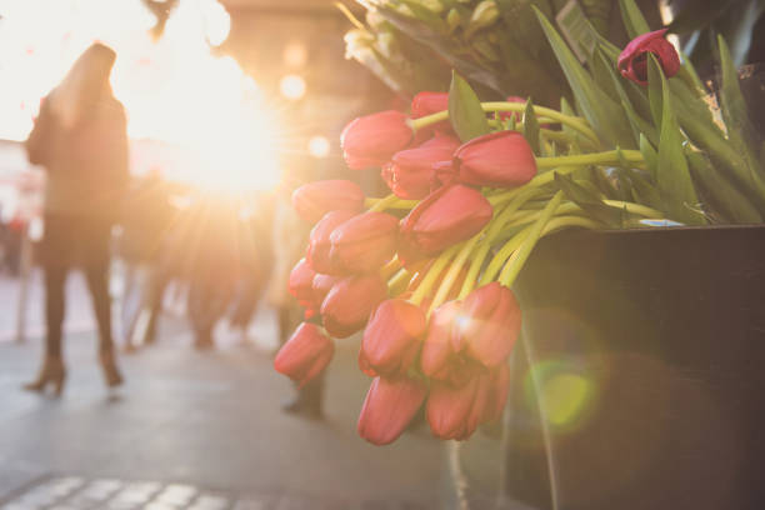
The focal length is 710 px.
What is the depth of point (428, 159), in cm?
47.2
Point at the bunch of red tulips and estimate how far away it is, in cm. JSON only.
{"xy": [444, 250], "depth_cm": 47.6}
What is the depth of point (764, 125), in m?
0.526
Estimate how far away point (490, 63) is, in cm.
70.0
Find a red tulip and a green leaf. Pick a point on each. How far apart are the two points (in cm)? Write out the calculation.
Red tulip: at (444, 220), depth ≈ 43.3 cm
Green leaf: at (674, 161), depth ≈ 49.9 cm
Offset in the image plane ≈ 17.4 cm
Depth offset = 49.9 - 43.3 = 6.6 cm
Total distance = √(offset in the image plane² + depth offset²) = √(17.4² + 6.6²) = 18.6 cm
